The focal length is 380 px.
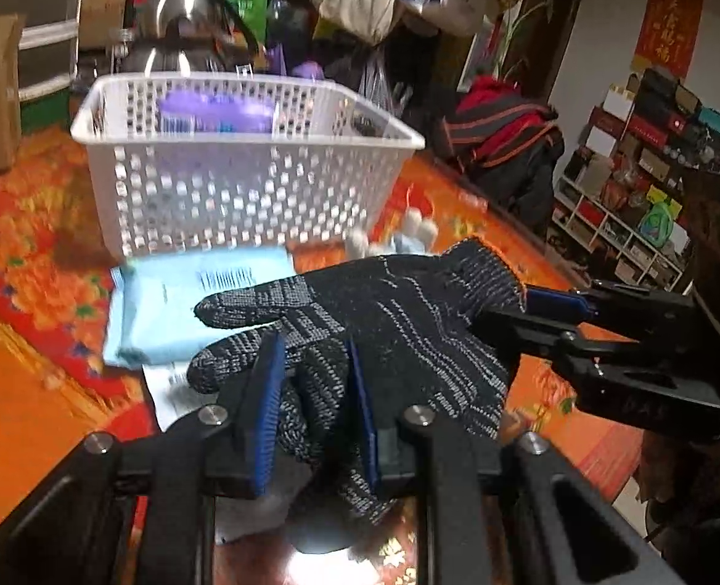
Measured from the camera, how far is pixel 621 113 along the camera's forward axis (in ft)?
6.64

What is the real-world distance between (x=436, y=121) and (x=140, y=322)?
35.96 inches

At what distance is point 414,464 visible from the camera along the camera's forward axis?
7.3 cm

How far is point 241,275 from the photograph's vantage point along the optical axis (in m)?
0.27

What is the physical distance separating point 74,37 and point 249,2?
0.66 metres

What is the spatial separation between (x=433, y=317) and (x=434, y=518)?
0.12 metres

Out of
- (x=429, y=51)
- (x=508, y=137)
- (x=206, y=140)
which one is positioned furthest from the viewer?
(x=429, y=51)

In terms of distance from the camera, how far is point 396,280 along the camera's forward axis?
189 millimetres

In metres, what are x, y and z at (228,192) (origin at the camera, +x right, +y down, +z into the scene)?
(-0.099, -0.075, 0.266)

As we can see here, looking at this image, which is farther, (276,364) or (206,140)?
(206,140)

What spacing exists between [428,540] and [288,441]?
70 millimetres

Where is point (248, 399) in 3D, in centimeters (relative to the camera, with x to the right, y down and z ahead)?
(-2.7, 2.7, 8.9)

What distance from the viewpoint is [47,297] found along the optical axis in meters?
0.23

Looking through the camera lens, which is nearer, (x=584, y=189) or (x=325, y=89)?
(x=325, y=89)

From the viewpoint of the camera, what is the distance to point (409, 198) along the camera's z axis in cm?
52.1

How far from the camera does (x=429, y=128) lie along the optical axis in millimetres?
941

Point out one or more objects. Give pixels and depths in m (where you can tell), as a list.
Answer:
- white paper (171,398): 0.204 m
- black knitted glove (374,324)
- steel kettle (189,22): 0.349 m
- white perforated basket (238,182): 0.264 m
- light blue soft pack (177,306): 0.228 m

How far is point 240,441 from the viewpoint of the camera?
0.244 feet
